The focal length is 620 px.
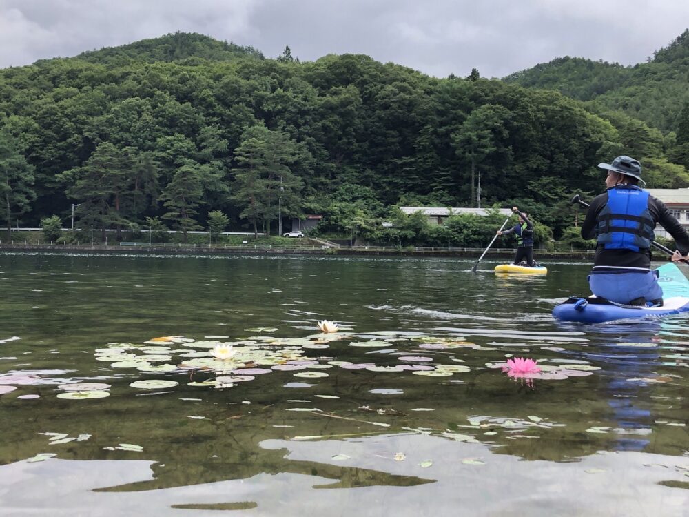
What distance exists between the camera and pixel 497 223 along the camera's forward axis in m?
55.4

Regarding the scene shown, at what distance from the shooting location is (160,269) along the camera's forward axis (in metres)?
21.4

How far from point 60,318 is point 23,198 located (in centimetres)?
6420

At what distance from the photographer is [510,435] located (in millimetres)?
2900

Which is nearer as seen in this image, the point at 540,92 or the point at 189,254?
the point at 189,254

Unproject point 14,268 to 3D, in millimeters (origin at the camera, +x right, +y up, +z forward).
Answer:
(-10691, -324, 20234)

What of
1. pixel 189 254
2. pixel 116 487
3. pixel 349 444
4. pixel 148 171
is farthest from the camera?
pixel 148 171

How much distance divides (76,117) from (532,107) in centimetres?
5145

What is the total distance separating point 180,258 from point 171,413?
109 feet

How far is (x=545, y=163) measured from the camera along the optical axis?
68.8 m

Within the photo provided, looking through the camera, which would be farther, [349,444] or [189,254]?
[189,254]

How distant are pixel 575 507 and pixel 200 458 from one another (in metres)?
1.45

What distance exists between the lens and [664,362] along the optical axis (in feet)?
16.0

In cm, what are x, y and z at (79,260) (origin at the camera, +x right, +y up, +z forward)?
(-1227, -11, 2889)

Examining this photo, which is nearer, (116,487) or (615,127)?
(116,487)

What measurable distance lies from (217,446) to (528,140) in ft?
237

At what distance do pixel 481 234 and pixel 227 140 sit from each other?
3175 centimetres

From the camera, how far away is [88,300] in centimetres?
986

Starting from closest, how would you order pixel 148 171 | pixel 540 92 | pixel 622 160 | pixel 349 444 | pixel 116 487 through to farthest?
pixel 116 487 → pixel 349 444 → pixel 622 160 → pixel 148 171 → pixel 540 92

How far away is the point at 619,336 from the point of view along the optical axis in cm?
628

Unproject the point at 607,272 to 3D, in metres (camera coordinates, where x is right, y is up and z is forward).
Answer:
(3.13, -0.17, 7.43)

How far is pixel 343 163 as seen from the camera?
74812 millimetres

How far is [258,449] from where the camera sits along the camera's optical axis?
269cm
